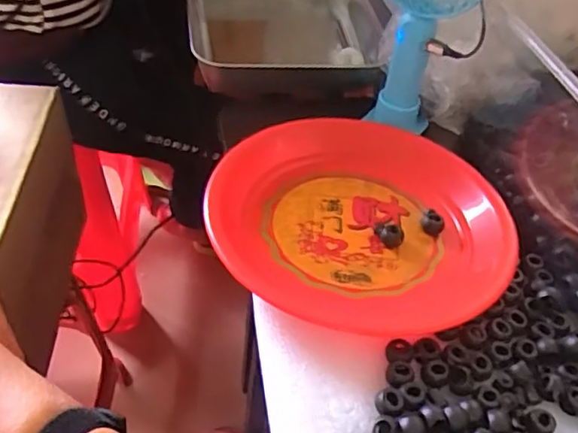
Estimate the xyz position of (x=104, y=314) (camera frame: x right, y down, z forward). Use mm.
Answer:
(-353, 188, 1131)

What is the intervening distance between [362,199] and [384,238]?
0.165ft

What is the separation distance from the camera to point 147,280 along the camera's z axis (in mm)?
1341

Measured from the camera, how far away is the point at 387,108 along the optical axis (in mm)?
553

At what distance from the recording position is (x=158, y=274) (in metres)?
1.348

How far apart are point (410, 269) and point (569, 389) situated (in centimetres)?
13.0

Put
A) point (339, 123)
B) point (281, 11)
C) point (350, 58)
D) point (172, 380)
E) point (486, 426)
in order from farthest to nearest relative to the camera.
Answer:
point (172, 380)
point (281, 11)
point (350, 58)
point (339, 123)
point (486, 426)

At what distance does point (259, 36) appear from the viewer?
2.626ft

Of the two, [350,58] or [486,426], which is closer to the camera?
[486,426]

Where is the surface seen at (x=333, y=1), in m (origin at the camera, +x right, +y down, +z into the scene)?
(0.056, -0.269, 0.739)

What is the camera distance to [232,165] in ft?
1.553

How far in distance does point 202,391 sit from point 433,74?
823mm

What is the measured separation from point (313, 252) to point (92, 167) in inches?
29.68

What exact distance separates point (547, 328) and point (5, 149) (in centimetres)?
53.2

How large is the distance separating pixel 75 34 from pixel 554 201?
66.1cm

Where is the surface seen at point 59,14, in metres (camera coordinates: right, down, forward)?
(-0.304, -0.268, 0.786)

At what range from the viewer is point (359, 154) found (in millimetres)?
520

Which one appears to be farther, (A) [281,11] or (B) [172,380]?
(B) [172,380]

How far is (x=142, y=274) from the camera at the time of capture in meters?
1.334

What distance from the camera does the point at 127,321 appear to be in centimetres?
119.7

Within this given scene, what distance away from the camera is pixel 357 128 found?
1.758 ft

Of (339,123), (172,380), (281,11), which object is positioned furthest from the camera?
(172,380)

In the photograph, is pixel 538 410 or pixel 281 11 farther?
pixel 281 11
